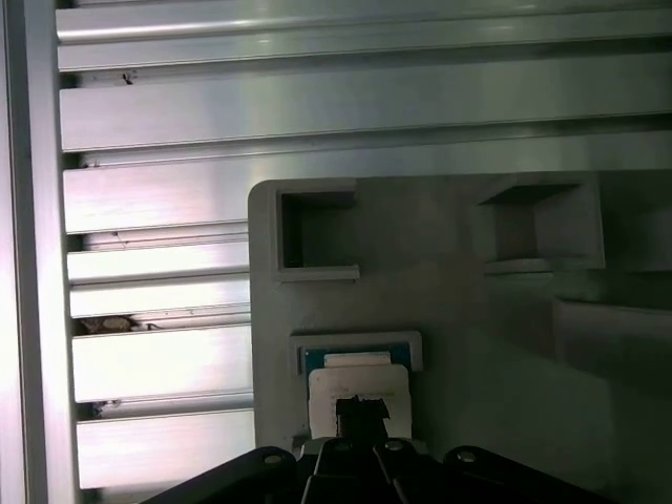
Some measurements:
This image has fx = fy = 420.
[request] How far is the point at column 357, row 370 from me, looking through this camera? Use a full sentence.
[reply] As far as I can tell, the point at column 357, row 370 is 0.176 metres from the camera.
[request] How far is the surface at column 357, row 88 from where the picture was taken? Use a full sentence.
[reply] From where the picture was taken, the surface at column 357, row 88 is about 0.202 metres away.
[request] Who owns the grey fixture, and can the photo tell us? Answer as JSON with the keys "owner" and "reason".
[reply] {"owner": null, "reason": "The photo can't show who owns the fixture."}
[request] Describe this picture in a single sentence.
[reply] A dark gripper reaches toward a pale, flat piece held in a grey fixture with raised holders, which sits on a slotted silver surface.
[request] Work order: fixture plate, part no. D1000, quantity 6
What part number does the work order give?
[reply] D1000
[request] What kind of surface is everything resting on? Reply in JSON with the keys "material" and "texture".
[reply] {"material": "metal", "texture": "long parallel slots and ridges"}
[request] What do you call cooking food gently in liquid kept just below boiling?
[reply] Simmering
